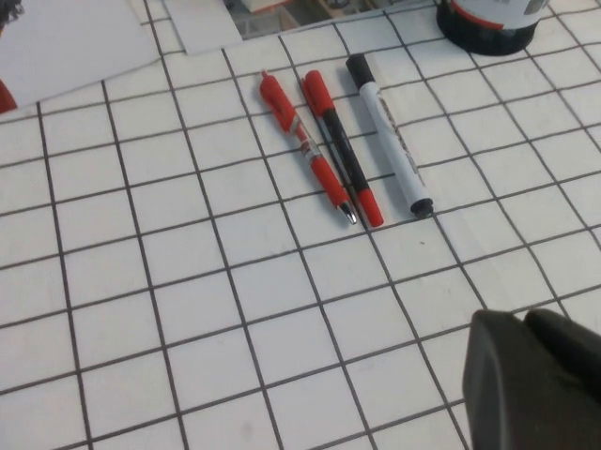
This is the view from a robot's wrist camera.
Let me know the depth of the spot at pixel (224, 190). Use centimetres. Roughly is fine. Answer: Close to 39 centimetres.
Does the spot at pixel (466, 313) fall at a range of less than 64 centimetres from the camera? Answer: Yes
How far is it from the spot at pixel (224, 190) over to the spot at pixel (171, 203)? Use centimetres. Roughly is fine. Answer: Somewhere around 4 centimetres.
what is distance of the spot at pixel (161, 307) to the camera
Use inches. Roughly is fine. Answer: I'd estimate 14 inches.
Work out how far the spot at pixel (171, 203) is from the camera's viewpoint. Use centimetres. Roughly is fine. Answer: 38 centimetres, roughly.
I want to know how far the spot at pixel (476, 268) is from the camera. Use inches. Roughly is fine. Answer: It's 15 inches away.
